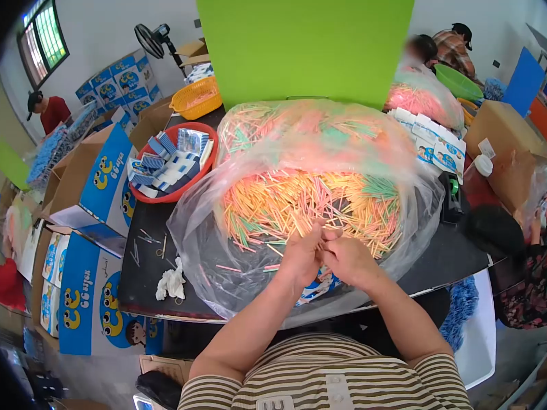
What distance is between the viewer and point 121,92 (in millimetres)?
1456

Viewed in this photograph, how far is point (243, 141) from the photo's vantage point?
50.4cm

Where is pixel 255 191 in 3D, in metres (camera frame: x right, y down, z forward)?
(-0.044, -0.033, 0.525)

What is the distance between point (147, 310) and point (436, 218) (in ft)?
2.441

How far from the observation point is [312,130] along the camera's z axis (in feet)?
1.670

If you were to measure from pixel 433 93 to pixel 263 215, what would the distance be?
2.658 feet

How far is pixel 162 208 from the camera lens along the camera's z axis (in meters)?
0.559

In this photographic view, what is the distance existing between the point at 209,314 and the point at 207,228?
0.681ft

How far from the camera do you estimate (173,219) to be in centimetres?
40.3

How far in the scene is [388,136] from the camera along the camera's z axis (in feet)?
1.641

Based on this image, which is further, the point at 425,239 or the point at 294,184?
the point at 294,184

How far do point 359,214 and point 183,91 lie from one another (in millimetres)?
868

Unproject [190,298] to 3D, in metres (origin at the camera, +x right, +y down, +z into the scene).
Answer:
(-0.195, 0.213, 0.430)

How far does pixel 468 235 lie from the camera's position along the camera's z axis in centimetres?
42.1

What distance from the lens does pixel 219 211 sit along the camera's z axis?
0.519 meters

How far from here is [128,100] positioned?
1545 millimetres

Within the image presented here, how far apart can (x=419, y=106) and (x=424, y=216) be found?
1.629 feet

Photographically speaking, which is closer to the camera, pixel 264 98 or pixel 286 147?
pixel 286 147

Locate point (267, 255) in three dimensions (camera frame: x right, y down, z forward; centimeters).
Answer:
(-1.4, 11.4, 47.6)

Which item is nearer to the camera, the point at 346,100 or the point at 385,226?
the point at 385,226

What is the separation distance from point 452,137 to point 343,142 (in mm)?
520
